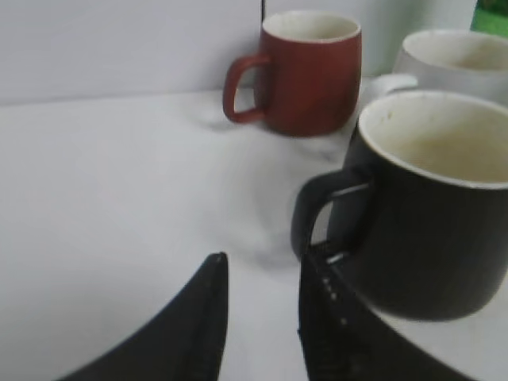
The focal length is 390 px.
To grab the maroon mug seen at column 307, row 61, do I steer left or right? Right
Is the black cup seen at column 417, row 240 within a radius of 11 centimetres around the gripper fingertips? Yes
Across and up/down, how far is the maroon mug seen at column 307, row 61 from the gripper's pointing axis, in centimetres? Right 4 centimetres, up 5 centimetres
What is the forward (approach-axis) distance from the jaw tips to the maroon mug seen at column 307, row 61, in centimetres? 20 centimetres
